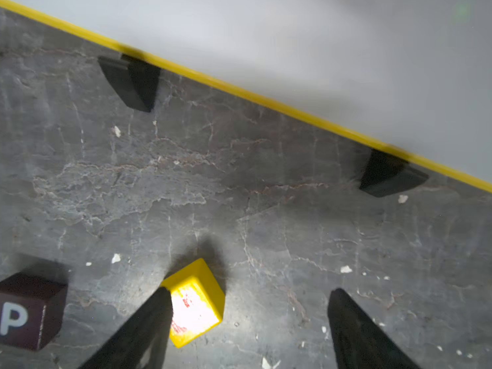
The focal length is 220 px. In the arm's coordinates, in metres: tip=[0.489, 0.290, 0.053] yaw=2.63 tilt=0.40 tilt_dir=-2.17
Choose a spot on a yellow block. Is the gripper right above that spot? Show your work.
Yellow block: at (198, 299)
Spot straight below the gripper: (253, 257)
Error right in the image: about -0.028 m
Error up in the image: about -0.013 m
Image right, in the arm's axes = (cos(yaw), sin(yaw)) = (cos(2.63), sin(2.63)) = (-0.872, 0.490)
Image up, in the arm's axes = (-sin(yaw), cos(yaw)) = (-0.490, -0.872)
Move = error right * image right + error up * image up = -0.028 * (-0.872, 0.490) + (-0.013) * (-0.490, -0.872) = (0.031, -0.002) m
Target = tip + move = (0.489, 0.290) + (0.031, -0.002) = (0.520, 0.288) m
Distance to move = sqrt(0.031^2 + (-0.002)^2) = 0.031 m
Lined up (within 0.02 m)? 0.031 >= 0.02, so no
